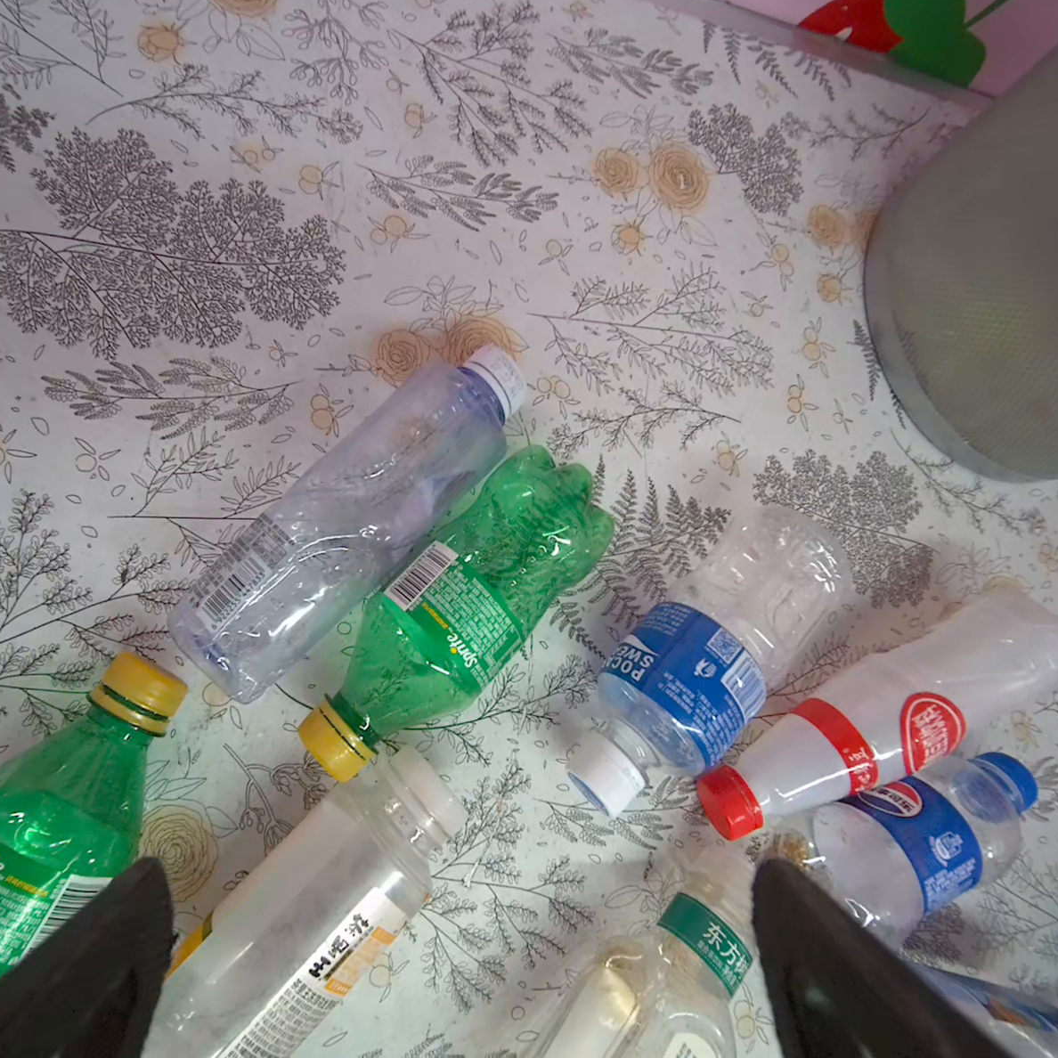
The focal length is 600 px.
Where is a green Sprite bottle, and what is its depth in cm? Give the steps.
Location: (470, 596)
Endpoints: (316, 757), (590, 473)
Apparent size = sqrt((590 - 316)**2 + (757 - 473)**2) = 395 px
Real size ~ 16.0 cm
Depth = focal length * real size / apparent size = 600 * 16.0 / 395 = 24.3 cm
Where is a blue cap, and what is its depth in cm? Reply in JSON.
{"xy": [1011, 770], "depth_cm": 32.4}
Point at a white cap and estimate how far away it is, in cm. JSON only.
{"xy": [607, 777], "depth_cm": 26.5}
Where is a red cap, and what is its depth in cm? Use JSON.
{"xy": [726, 796], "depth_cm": 29.8}
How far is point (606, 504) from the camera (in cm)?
32.9
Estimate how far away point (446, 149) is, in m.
0.330
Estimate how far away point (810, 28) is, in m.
0.422
